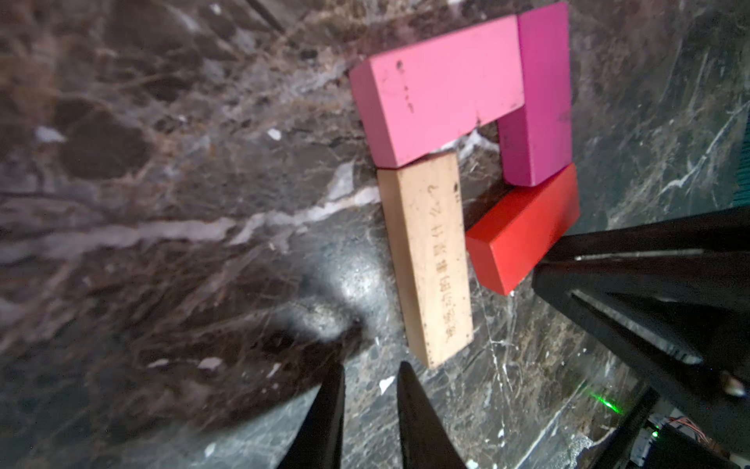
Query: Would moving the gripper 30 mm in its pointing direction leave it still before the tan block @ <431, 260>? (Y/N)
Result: N
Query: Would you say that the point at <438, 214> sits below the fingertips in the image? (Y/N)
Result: N
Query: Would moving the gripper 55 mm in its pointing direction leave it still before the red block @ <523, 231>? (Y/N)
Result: N
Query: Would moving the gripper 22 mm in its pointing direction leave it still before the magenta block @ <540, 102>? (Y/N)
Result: Y
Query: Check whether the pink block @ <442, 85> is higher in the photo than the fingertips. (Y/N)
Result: Y
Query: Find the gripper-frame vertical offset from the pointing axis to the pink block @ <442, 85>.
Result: up by 8.8 cm
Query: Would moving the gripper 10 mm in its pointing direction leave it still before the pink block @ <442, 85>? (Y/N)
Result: Y
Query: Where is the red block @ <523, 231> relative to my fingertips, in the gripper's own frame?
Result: right by 6.7 cm; up by 3.6 cm; forward by 3.8 cm
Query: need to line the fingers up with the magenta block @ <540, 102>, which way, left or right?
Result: right
